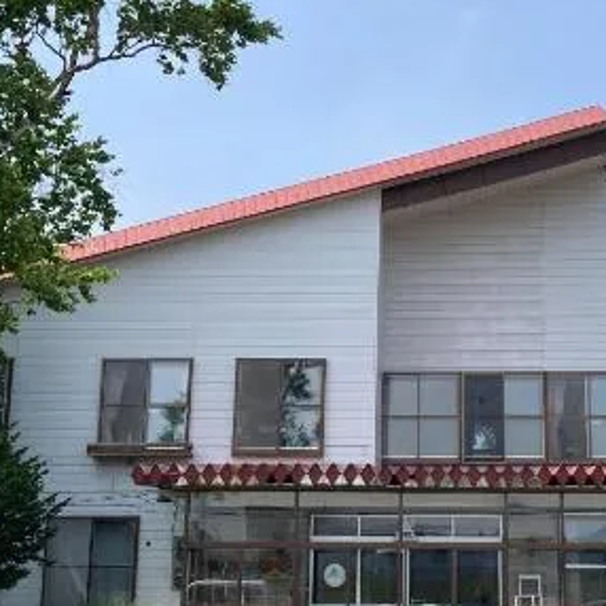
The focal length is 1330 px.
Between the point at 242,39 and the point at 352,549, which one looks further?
the point at 352,549

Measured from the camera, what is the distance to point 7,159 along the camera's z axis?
15.2m

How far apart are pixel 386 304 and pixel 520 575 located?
5629mm

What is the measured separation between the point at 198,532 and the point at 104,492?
7.77 feet

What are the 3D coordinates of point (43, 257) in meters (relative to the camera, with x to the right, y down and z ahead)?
(-2.92, -0.52, 15.38)

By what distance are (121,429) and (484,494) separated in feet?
20.5

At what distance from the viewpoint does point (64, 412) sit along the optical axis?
22723mm

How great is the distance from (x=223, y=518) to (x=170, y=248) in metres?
4.92

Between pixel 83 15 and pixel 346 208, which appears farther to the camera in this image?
pixel 346 208

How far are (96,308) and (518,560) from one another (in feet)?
27.3

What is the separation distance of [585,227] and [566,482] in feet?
17.8

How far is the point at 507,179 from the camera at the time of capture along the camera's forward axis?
884 inches

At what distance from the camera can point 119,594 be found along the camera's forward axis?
22050 millimetres

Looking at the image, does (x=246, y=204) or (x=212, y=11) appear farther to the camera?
(x=246, y=204)

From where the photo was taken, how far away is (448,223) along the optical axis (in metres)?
23.6

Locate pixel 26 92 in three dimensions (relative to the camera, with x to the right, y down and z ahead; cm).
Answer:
(-315, -242, 1556)

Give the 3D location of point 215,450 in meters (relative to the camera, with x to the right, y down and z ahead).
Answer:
(-1.43, 2.42, 22.15)

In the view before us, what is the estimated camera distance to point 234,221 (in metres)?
22.5

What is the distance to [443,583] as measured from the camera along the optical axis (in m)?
20.0

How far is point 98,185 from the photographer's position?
1606 cm

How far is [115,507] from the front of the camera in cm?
2232
